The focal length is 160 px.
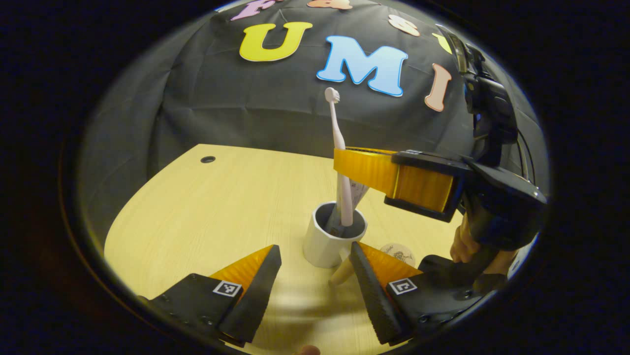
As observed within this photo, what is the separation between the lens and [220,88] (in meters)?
0.530

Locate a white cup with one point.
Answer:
(325, 241)

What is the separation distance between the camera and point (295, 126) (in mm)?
657

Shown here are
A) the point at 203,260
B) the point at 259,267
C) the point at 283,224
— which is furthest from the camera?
the point at 283,224

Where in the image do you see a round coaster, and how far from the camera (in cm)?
(398, 252), 29.4 cm

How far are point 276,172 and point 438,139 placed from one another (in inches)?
32.55

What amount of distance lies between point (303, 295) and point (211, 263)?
166 mm

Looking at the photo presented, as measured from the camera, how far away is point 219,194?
1.167ft

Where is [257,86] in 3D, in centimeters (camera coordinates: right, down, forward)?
(-25.5, -48.4, 54.5)

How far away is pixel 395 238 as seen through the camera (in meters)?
0.338

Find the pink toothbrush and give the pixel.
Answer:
(346, 200)

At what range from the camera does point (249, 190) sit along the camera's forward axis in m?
0.400

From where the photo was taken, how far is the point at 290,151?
724 millimetres

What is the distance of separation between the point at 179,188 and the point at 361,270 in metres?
0.491

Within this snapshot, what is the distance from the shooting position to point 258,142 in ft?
2.278

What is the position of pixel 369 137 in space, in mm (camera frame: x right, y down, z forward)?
(258, -238, 673)

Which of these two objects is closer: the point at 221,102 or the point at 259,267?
the point at 259,267

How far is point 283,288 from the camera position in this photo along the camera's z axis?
19.4 centimetres

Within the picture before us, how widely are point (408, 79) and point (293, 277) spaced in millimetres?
928

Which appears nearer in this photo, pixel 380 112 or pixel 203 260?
pixel 203 260

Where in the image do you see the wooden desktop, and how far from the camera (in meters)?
(221, 207), 0.319 meters
